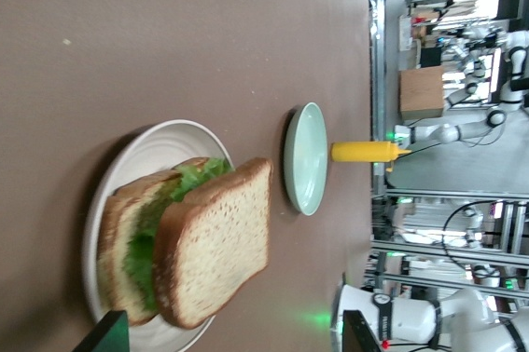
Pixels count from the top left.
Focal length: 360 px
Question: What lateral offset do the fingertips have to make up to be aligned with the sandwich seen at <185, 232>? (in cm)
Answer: Left 3.9cm

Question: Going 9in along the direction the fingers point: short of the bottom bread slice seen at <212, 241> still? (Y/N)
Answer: N

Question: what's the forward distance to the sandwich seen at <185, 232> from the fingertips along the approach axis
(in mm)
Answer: 75mm

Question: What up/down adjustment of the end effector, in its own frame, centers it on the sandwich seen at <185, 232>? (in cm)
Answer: Up 2.2cm

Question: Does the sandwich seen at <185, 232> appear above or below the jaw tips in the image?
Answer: Above

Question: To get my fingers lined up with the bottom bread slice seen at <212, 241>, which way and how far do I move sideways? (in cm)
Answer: Left 2.6cm

